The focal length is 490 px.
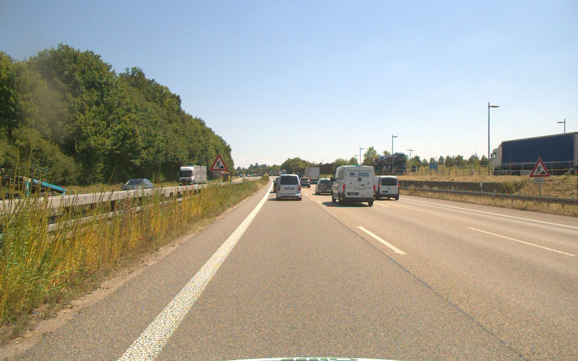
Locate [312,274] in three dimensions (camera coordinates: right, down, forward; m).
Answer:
(0.31, 1.51, 7.89)

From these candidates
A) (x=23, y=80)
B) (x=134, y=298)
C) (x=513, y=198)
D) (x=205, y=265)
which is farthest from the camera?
(x=23, y=80)

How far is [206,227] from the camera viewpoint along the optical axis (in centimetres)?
1534

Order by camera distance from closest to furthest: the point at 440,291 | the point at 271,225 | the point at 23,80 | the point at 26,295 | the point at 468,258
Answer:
the point at 26,295 → the point at 440,291 → the point at 468,258 → the point at 271,225 → the point at 23,80

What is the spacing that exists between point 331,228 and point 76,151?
186ft

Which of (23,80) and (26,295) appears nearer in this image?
(26,295)

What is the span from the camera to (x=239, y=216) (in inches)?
786

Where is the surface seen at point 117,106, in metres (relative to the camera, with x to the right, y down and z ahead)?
(-26.55, -10.25, 73.12)

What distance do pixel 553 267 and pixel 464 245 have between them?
2924mm

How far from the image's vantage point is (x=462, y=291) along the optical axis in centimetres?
683

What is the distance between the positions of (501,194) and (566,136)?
1829 cm

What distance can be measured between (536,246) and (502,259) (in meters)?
2.54

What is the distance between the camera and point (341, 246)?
11333mm

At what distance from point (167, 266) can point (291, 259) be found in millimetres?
2354

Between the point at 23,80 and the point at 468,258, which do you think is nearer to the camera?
the point at 468,258

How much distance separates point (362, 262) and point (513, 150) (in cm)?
4995

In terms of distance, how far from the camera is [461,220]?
61.2ft

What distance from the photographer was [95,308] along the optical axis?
574cm

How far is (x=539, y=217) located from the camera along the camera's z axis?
802 inches

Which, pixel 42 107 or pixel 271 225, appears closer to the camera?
pixel 271 225

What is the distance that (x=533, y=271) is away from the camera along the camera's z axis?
8416 mm

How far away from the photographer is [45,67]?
2548 inches

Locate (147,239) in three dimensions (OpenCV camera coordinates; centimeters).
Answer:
(-324, 130, 1075)
